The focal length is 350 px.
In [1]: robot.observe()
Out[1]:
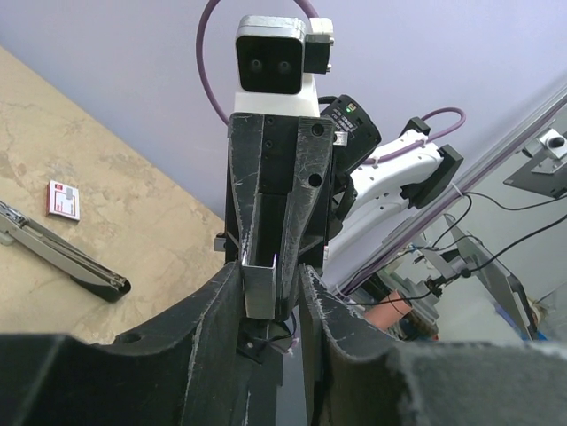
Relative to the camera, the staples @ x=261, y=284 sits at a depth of 15.3 cm.
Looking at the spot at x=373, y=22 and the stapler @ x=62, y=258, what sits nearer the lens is the stapler @ x=62, y=258.
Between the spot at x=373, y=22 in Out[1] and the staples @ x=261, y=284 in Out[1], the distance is 70.7 cm.
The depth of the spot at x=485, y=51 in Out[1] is 71.1 cm.
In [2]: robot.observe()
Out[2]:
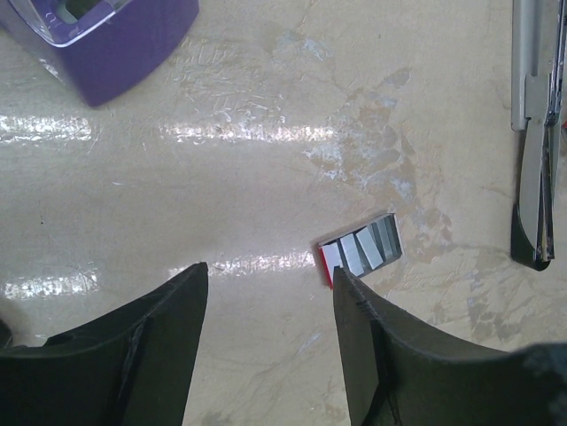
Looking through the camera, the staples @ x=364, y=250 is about 27.9 cm away.
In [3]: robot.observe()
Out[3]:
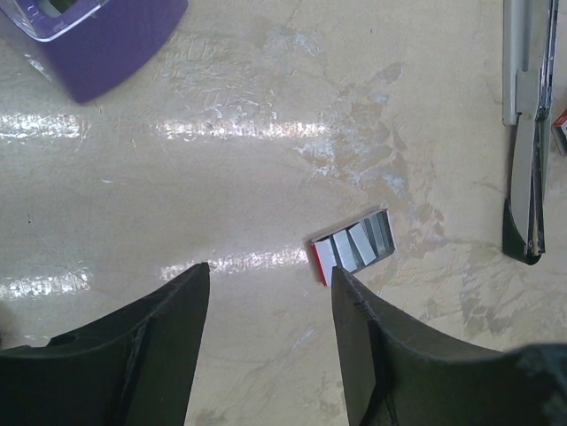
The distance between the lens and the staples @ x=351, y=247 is 27.8 cm.
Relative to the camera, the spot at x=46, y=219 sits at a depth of 20.2 cm.
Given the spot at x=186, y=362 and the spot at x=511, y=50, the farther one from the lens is the spot at x=511, y=50.
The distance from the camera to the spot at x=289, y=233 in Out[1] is 18.0 cm.
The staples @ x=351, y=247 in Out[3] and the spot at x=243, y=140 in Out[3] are 11.9 cm apart.
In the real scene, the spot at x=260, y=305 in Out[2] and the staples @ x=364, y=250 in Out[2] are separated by 9.3 cm, point to point.
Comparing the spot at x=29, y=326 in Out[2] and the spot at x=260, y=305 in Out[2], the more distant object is the spot at x=260, y=305 in Out[2].
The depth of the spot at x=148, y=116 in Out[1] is 75.9 cm.
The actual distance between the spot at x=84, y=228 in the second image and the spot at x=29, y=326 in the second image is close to 6.7 cm.
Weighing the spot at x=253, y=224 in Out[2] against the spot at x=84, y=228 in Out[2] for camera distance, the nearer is the spot at x=84, y=228 in Out[2].
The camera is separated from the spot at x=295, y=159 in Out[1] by 20.8 cm.
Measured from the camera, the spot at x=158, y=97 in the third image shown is 21.7 cm away.
